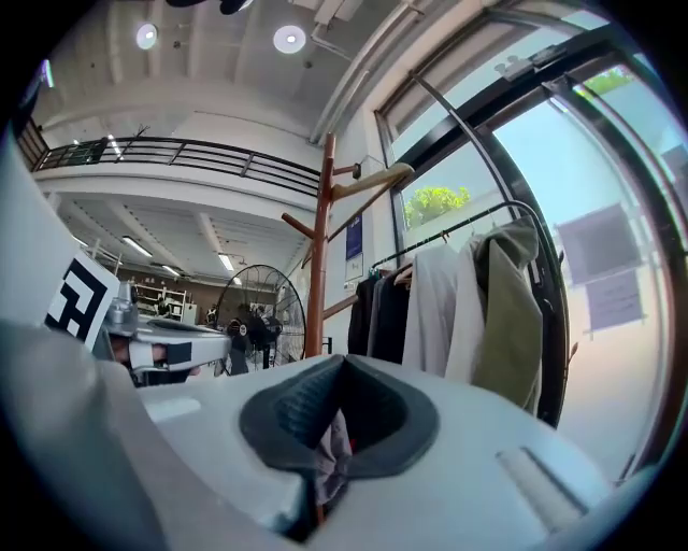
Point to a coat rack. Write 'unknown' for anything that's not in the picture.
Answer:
x=319, y=249
